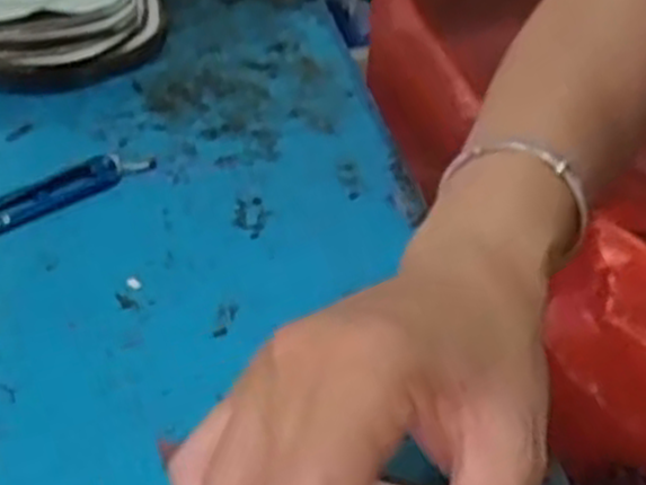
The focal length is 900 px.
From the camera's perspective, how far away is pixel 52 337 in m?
0.354

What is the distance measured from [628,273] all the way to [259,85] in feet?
0.900

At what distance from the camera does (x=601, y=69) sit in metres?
0.353

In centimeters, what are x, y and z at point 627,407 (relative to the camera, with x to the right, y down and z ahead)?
(11.9, 6.4, 36.2)

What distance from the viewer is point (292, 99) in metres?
0.522

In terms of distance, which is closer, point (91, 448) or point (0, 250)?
point (91, 448)

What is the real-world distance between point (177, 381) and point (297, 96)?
23.7 cm

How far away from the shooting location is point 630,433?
36.6 centimetres

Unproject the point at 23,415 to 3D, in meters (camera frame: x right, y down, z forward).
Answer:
(-0.107, 0.062, 0.321)

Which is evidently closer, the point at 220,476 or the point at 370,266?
the point at 220,476

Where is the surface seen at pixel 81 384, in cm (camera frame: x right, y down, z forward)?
(-9.0, 5.3, 33.4)

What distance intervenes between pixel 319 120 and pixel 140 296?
174 millimetres

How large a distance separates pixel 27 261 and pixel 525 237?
22.1 centimetres

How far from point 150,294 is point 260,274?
0.048 m

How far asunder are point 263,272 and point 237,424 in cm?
15.1

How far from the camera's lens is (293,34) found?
0.593 meters

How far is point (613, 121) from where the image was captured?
1.171 ft

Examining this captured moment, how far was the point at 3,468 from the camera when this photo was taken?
302mm

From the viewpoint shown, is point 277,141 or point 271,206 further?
point 277,141

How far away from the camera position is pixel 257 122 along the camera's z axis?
1.636ft

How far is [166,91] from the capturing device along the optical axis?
20.84 inches

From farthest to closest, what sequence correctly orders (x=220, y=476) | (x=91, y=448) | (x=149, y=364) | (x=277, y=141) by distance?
1. (x=277, y=141)
2. (x=149, y=364)
3. (x=91, y=448)
4. (x=220, y=476)

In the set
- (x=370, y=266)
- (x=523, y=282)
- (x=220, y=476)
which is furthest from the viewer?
(x=370, y=266)
